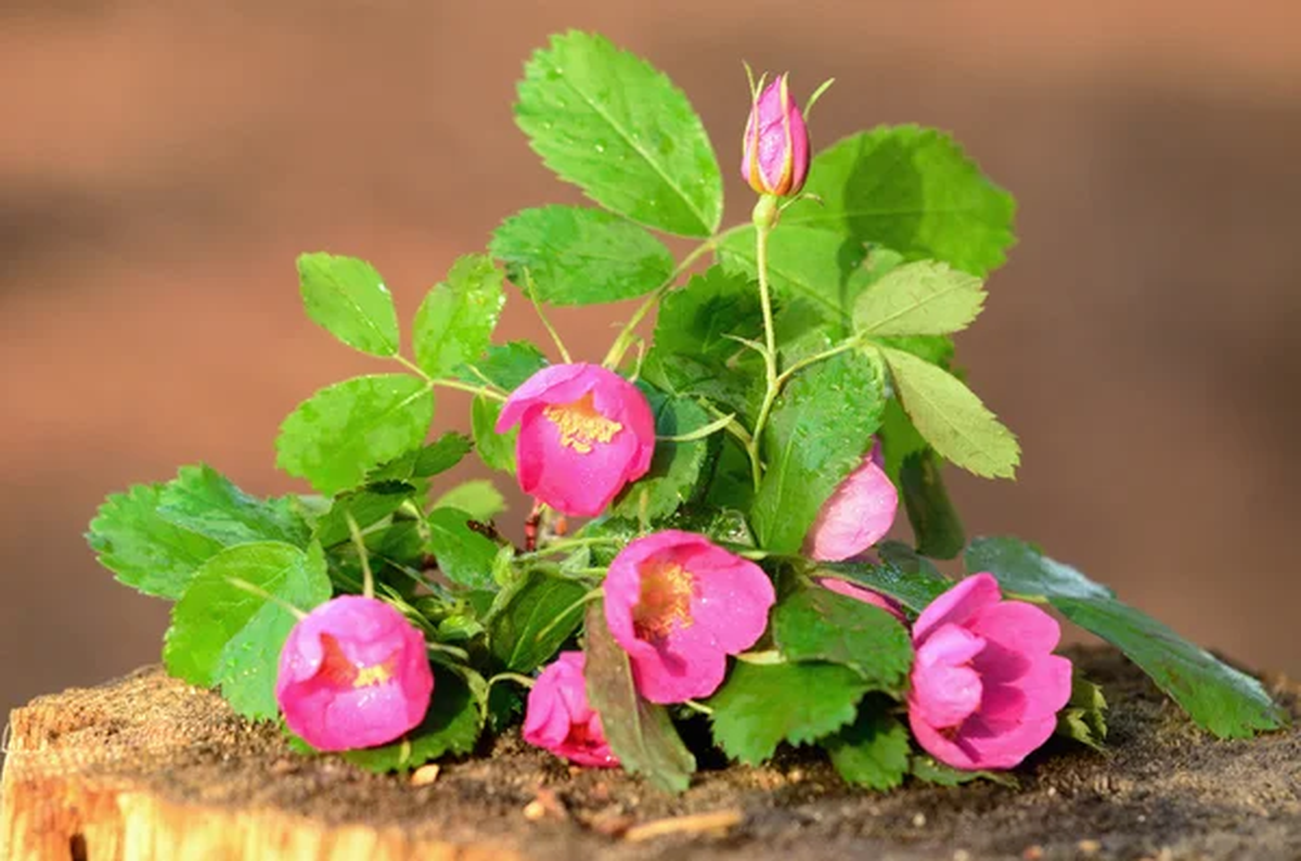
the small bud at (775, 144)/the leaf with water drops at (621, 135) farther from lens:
the leaf with water drops
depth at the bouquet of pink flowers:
46.3 cm
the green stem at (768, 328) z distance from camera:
46.8 cm
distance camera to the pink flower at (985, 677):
46.2 cm
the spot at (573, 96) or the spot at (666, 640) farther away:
the spot at (573, 96)
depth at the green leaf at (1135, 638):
51.4 cm
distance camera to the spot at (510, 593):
46.5 cm
